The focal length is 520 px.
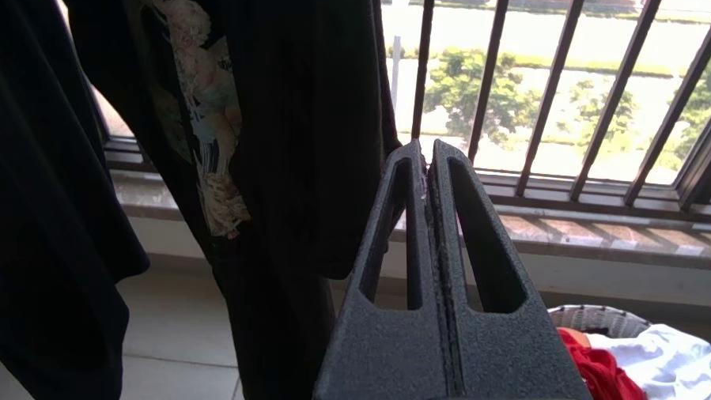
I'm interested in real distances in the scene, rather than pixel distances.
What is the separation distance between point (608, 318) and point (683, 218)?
37.9cm

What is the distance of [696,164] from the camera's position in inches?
44.08

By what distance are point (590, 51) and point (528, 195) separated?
0.362 meters

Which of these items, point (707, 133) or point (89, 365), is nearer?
point (89, 365)

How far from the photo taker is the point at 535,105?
1.045 metres

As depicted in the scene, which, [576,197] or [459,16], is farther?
[576,197]

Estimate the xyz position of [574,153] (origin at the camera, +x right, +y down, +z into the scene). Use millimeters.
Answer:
(491, -105, 1132)

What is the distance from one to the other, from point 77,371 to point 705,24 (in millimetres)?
1091

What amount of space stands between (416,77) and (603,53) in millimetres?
355

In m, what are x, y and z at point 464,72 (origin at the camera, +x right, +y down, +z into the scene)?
(0.216, -0.255, 1.008)

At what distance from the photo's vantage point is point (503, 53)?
963 mm

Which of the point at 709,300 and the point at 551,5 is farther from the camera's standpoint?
the point at 709,300

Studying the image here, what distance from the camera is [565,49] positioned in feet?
3.005

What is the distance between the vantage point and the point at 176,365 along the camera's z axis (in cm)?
126.3

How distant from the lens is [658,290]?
1.240m

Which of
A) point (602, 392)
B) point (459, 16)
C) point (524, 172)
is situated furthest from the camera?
point (524, 172)

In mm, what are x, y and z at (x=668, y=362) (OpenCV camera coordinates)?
(539, 280, 869)

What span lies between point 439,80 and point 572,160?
0.378m

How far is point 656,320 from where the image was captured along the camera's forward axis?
52.16 inches

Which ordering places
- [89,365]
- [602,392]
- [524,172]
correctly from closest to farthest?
1. [89,365]
2. [602,392]
3. [524,172]

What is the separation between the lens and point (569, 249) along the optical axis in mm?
1161

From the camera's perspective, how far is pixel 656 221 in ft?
3.857

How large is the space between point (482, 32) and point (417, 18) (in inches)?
4.88
